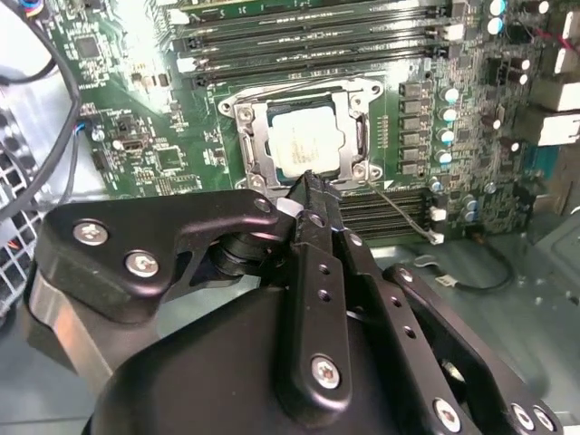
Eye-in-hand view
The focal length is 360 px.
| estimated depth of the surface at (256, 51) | 21cm |
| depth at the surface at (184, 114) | 23cm |
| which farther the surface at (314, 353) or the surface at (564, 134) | The surface at (564, 134) |
